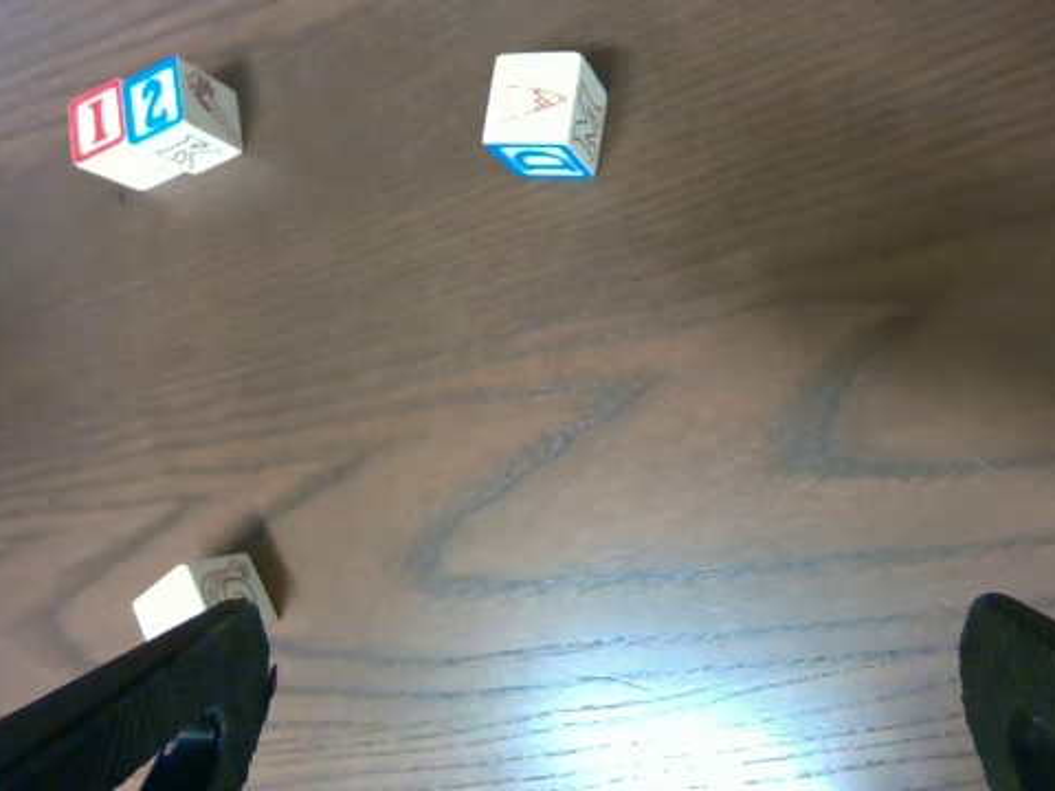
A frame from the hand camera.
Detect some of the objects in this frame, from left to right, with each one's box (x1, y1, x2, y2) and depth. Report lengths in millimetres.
- white toy block: [68, 77, 182, 191], 283 mm
- white toy block: [123, 55, 242, 174], 271 mm
- white toy block: [132, 554, 277, 639], 249 mm
- white toy block: [484, 53, 607, 180], 223 mm

